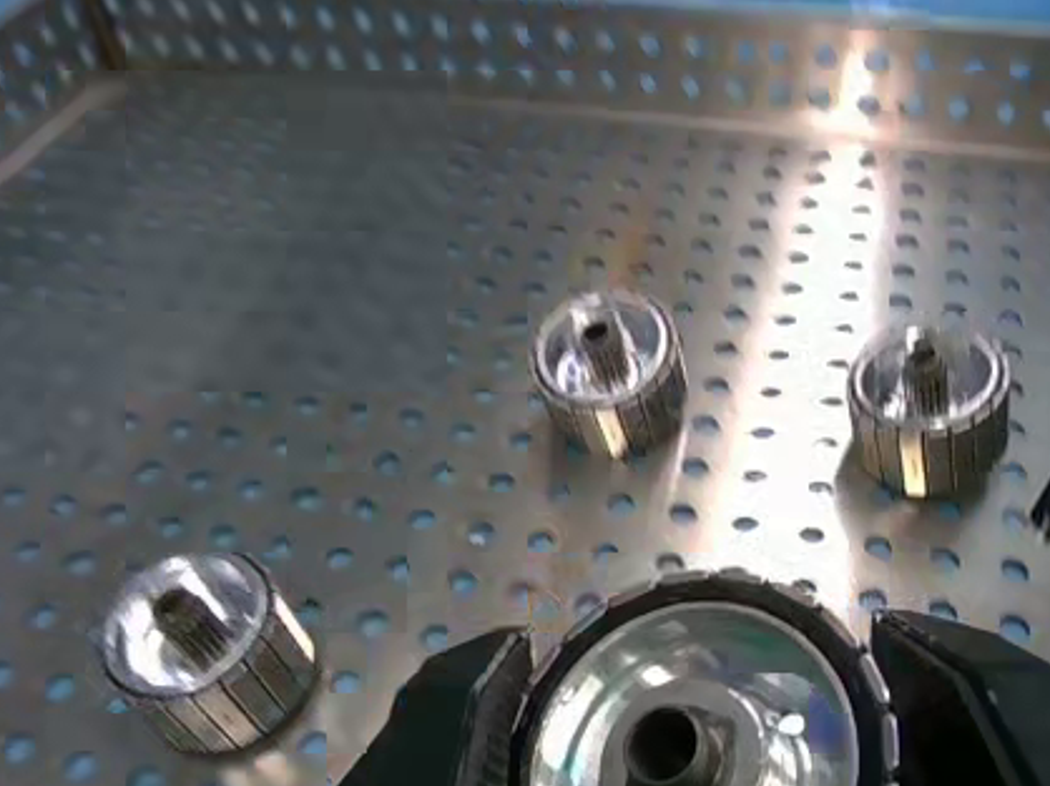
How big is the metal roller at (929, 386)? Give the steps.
True size: about 4.0 cm
Opposite edges: (929, 327), (929, 495)
Size in the image = 495 - 327 = 168 px
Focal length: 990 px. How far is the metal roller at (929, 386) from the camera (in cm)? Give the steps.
Depth = focal length * true size / size in the image = 990 * 4.0 / 168 = 23.6 cm
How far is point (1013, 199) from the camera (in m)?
0.305
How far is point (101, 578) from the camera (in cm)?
23.9
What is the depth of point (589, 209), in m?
0.317
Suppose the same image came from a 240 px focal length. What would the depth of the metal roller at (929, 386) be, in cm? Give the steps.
Depth = focal length * true size / size in the image = 240 * 4.0 / 168 = 5.7 cm
